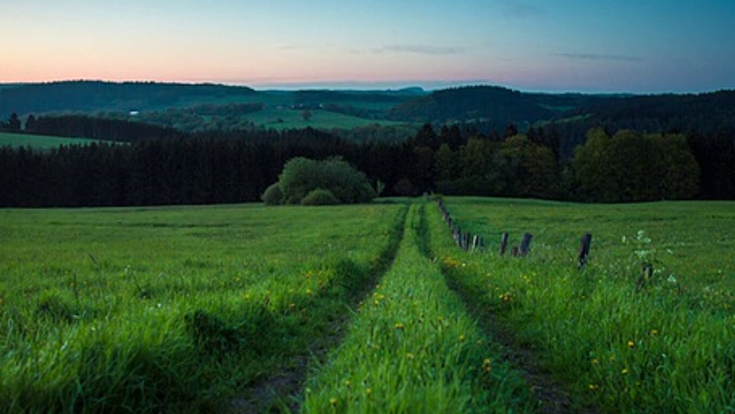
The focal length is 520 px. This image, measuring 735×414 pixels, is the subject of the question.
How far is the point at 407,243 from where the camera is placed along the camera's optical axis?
95.9 feet

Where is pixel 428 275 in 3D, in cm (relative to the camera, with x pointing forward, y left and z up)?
(1327, -159, -176)

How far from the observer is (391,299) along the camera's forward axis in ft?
28.9

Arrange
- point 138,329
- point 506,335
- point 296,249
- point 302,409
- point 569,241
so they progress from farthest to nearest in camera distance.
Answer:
point 569,241 > point 296,249 > point 506,335 > point 138,329 > point 302,409

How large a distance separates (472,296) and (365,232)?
21472mm

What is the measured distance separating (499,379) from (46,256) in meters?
22.2

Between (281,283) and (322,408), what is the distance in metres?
7.82

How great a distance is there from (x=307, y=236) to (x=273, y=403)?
1110 inches

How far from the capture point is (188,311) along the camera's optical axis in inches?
284

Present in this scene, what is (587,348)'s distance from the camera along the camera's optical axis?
6.97 m

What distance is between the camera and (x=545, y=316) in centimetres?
876

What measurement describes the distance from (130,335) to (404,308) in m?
3.69

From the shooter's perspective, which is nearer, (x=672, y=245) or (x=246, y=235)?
(x=672, y=245)

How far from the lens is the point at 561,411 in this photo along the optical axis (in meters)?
5.69

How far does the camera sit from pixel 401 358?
16.6ft

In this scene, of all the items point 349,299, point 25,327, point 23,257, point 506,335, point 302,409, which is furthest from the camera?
point 23,257

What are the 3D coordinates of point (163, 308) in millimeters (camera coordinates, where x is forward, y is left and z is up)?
(7611, 2871, -1429)

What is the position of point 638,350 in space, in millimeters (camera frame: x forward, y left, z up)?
(6092, -3261, -1718)

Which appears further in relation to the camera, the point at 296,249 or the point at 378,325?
the point at 296,249

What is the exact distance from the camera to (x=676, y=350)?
566cm

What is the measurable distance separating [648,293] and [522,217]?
4188cm

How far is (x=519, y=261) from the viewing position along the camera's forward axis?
1477cm

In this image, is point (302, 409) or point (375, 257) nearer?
point (302, 409)
